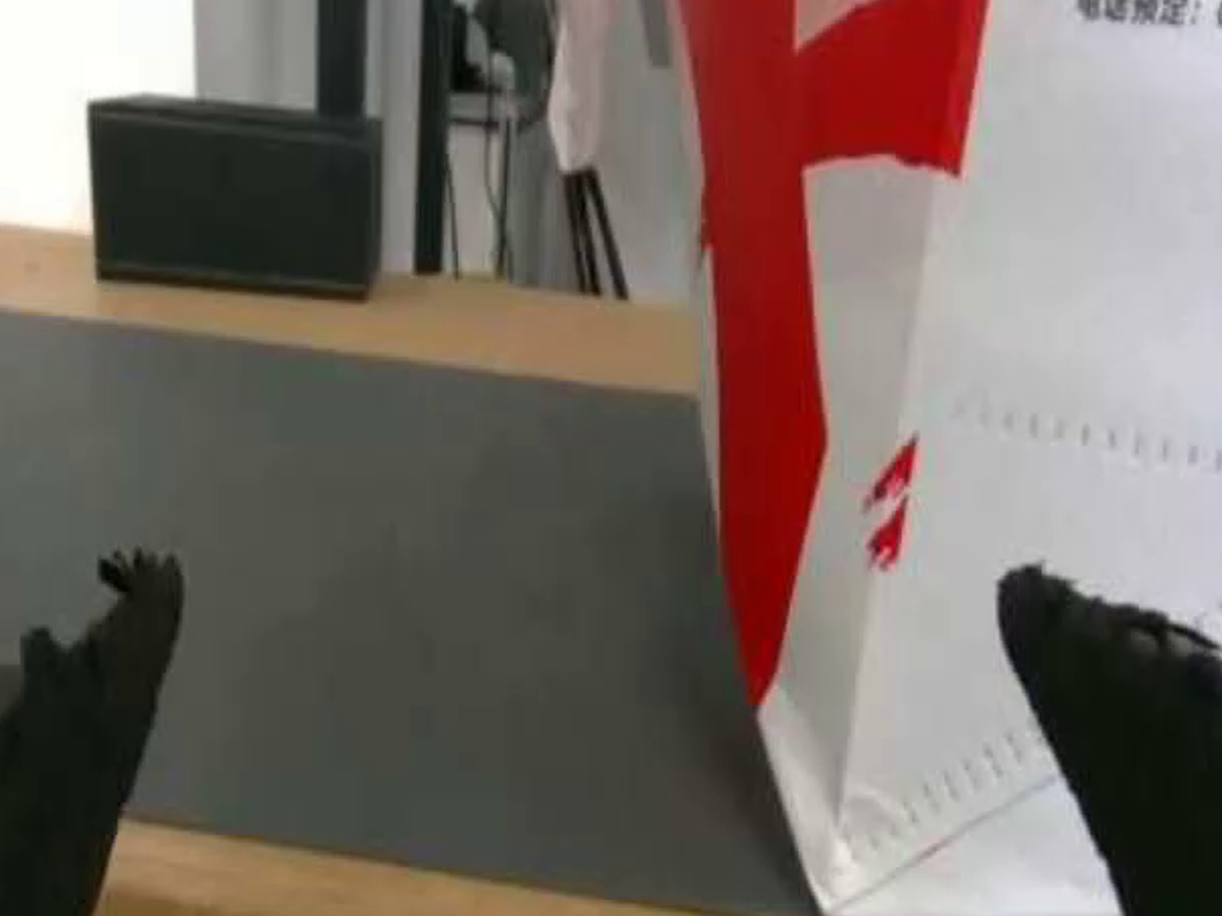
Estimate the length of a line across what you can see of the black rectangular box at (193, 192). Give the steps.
Actual size ≈ 21.1 cm
Opposite edges: (92, 184), (380, 207)
Apparent size = √((380 − 92)² + (207 − 184)²) = 289 px
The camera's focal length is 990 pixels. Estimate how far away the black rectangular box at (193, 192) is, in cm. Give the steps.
Depth = focal length × actual size / apparent size = 990 × 21.1 / 289 = 72.3 cm
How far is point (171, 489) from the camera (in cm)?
45.7
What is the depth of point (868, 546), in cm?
21.8
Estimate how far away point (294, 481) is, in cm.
47.6
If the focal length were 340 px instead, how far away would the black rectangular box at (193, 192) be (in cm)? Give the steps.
Depth = focal length × actual size / apparent size = 340 × 21.1 / 289 = 24.8 cm
